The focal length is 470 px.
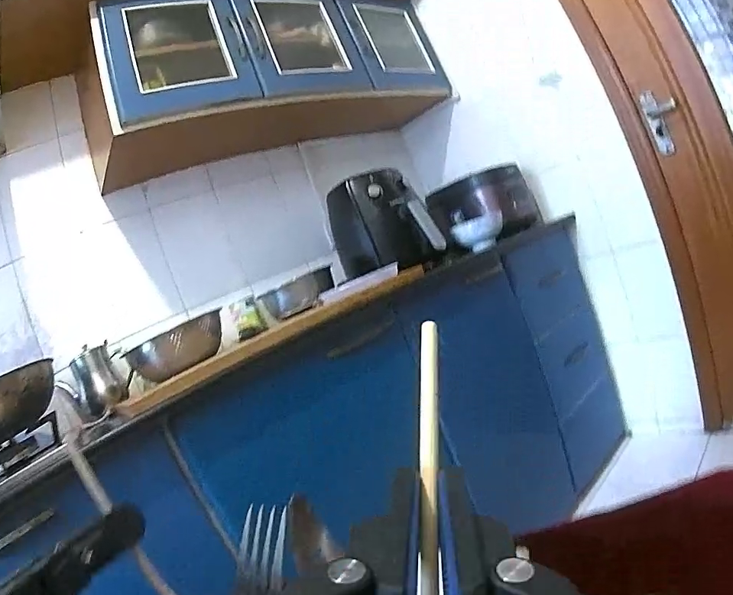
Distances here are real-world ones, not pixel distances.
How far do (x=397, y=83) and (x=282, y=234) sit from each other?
0.58m

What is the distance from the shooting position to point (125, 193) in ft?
3.70

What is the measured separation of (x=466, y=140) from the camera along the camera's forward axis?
5.139ft

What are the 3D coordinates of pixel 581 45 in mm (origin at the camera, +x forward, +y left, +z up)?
(1147, -600, 778)

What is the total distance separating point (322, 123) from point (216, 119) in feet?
1.36

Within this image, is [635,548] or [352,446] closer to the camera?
[635,548]

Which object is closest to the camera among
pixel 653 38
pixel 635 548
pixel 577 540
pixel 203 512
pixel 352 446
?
pixel 635 548

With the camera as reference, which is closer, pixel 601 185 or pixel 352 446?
pixel 352 446

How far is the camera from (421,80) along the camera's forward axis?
1.43m

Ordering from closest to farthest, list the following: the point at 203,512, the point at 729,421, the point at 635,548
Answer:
the point at 635,548, the point at 203,512, the point at 729,421

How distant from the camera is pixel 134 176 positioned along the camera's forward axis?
3.602 feet

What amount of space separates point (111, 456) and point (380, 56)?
129.0cm

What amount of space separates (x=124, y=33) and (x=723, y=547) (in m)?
1.33

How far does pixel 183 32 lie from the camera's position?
96.5 cm

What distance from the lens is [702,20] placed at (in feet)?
2.80

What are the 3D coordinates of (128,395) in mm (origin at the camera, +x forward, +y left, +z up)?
(937, 538, -198)

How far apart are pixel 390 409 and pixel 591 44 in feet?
3.82

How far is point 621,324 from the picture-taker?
4.403ft

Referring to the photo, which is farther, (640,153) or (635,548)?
(640,153)

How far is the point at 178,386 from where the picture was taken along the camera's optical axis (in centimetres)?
62.1

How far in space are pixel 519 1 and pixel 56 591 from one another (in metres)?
1.64

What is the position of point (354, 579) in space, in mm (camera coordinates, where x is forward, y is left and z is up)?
(72, 3, -49)

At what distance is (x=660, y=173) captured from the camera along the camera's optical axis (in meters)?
1.10
